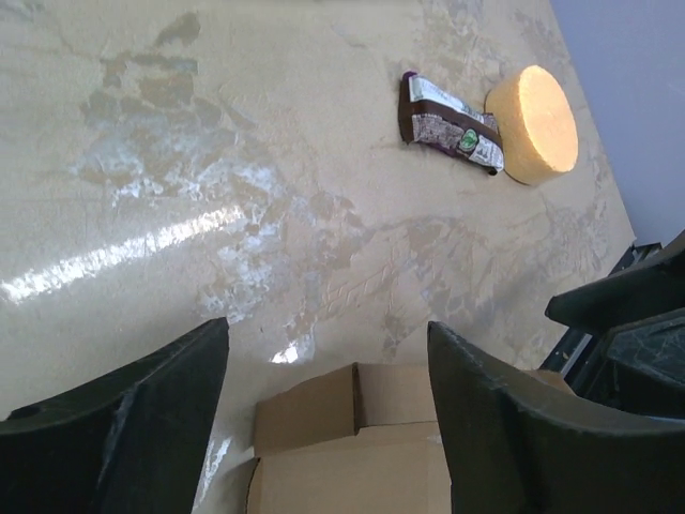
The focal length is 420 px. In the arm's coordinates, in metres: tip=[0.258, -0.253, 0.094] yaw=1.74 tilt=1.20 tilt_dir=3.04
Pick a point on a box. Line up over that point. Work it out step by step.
Box: pixel (350, 455)
Where the gripper would land: (237, 343)
Gap right in the image ≈ 0.075 m
Gap up in the image ≈ -0.060 m
Image right, in the arm's axes = (cos(yaw), sin(yaw)) = (cos(1.74), sin(1.74)) = (-0.168, 0.986)
Image up, in the arm's axes = (-sin(yaw), cos(yaw)) = (-0.986, -0.168)
Move = gap right · image right + gap up · image up = 0.075 · (-0.168, 0.986) + (-0.060) · (-0.986, -0.168) = (0.047, 0.084) m
New position = tip + move = (0.258, -0.253) + (0.047, 0.084) = (0.305, -0.169) m
Length of the move = √(0.047² + 0.084²) = 0.096 m
Lined up before the move (within 0.02 m)? 0.096 ≥ 0.02, so no
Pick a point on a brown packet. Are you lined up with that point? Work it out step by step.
Brown packet: pixel (434, 118)
Where the gripper would land: (237, 343)
Gap right in the image ≈ 0.131 m
Gap up in the image ≈ 0.172 m
Image right, in the arm's axes = (cos(yaw), sin(yaw)) = (cos(1.74), sin(1.74)) = (-0.168, 0.986)
Image up, in the arm's axes = (-sin(yaw), cos(yaw)) = (-0.986, -0.168)
Move = gap right · image right + gap up · image up = 0.131 · (-0.168, 0.986) + 0.172 · (-0.986, -0.168) = (-0.192, 0.100) m
New position = tip + move = (0.258, -0.253) + (-0.192, 0.100) = (0.066, -0.153) m
Length of the move = √((-0.192)² + 0.100²) = 0.216 m
Lined up (within 0.02 m)? 0.216 ≥ 0.02, so no
